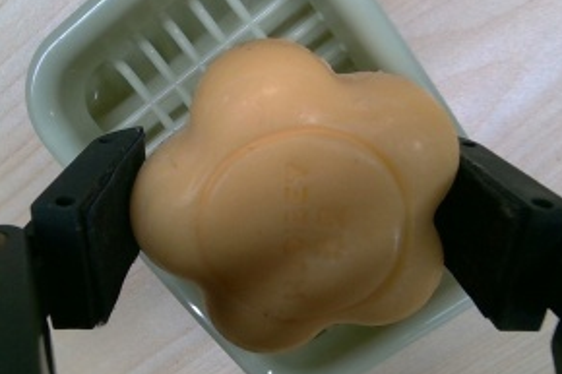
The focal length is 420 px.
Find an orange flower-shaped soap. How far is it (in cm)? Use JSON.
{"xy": [289, 192], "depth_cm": 7.4}
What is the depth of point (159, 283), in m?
0.15
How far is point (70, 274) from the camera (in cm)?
7.1
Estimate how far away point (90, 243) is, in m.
0.07
